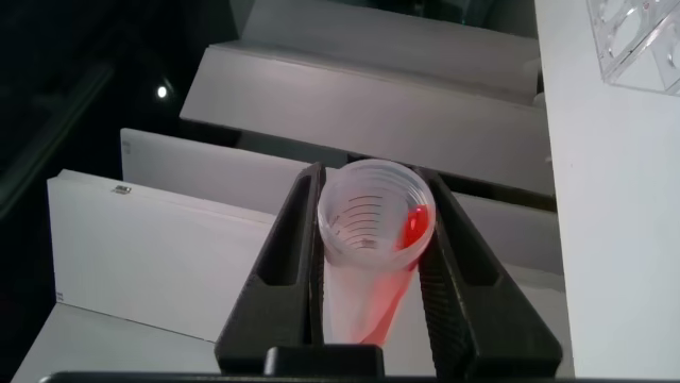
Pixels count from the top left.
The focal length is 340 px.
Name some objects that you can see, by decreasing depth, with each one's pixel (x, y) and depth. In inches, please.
white panel: [477, 56]; 80.0 in
white panel: [479, 137]; 61.4 in
white panel: [519, 236]; 42.4 in
white panel: [71, 338]; 40.8 in
white panel: [141, 254]; 38.7 in
white panel: [407, 351]; 36.4 in
white panel: [545, 292]; 32.5 in
white panel: [616, 152]; 11.7 in

